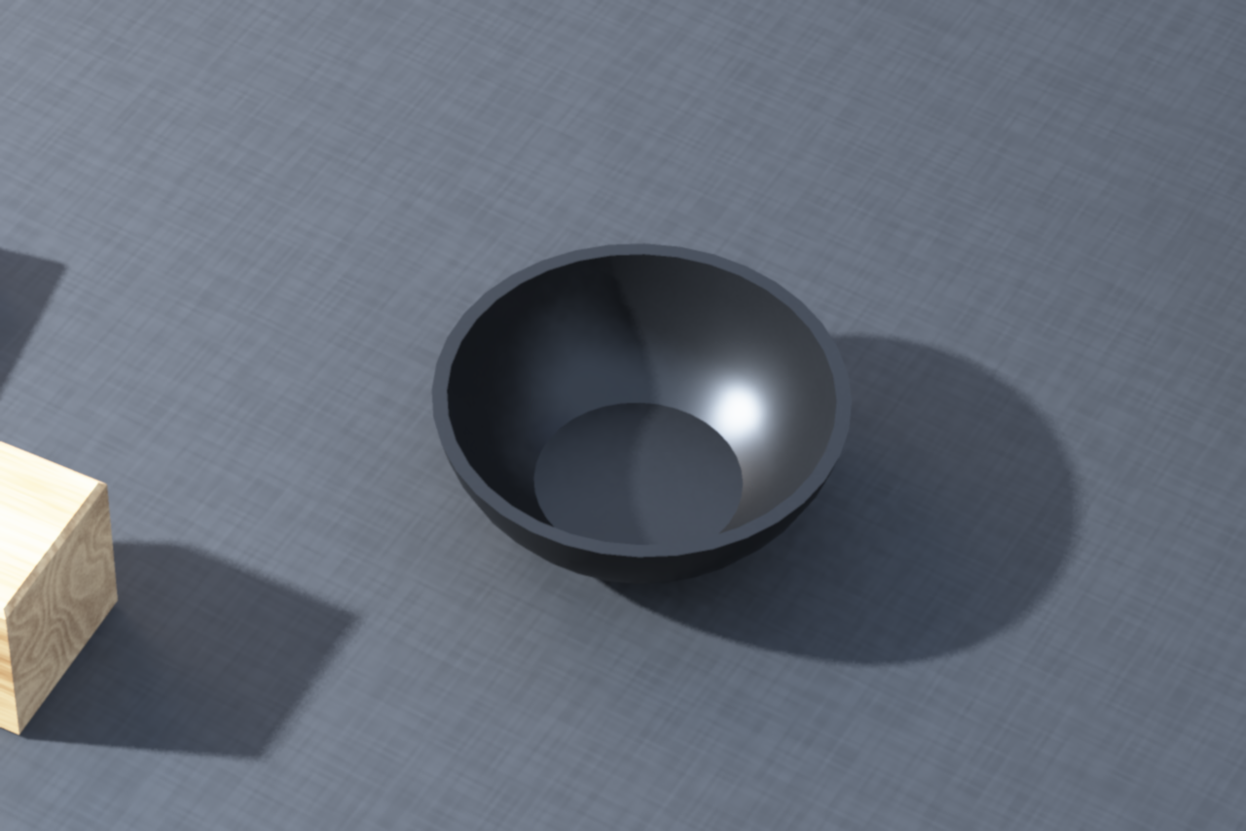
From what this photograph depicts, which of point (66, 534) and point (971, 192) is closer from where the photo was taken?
point (66, 534)

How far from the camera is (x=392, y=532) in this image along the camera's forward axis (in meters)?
0.953

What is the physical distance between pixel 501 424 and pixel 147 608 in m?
0.081

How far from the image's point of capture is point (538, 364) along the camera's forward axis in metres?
0.967

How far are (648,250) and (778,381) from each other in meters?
0.038

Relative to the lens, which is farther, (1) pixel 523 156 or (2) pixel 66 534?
(1) pixel 523 156

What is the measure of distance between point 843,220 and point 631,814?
16.5 cm

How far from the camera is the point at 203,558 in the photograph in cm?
94.7

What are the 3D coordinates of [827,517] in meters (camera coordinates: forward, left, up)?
(0.958, -0.041, -0.021)

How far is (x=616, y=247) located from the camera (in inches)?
38.01

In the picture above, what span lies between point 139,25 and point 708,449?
17.6 centimetres

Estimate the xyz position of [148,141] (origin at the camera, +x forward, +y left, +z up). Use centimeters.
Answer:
(102.4, 10.2, 5.9)

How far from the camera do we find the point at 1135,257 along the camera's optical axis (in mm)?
1008

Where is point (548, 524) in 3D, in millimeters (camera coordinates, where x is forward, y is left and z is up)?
(949, 15, -22)

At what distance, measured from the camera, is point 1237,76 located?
1046 millimetres

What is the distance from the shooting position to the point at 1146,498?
0.964 m

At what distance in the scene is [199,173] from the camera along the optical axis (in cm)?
101.8

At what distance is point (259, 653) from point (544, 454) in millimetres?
74

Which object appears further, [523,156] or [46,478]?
[523,156]

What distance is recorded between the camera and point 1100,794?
35.96 inches

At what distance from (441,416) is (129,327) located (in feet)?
0.289
